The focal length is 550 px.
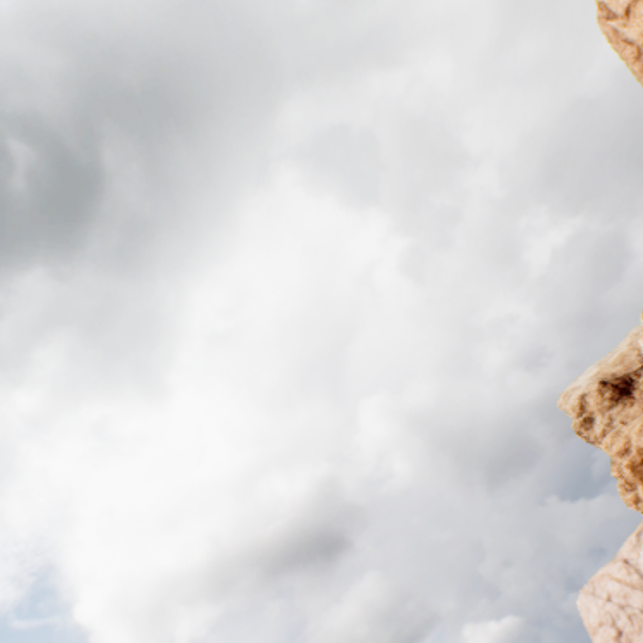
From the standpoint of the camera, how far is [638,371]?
72.8 m

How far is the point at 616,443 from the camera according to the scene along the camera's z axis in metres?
68.0

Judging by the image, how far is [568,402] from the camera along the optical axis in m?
78.6

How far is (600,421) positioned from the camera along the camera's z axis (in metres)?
73.5

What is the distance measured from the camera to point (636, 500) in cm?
6659

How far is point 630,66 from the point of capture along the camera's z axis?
67.4 ft
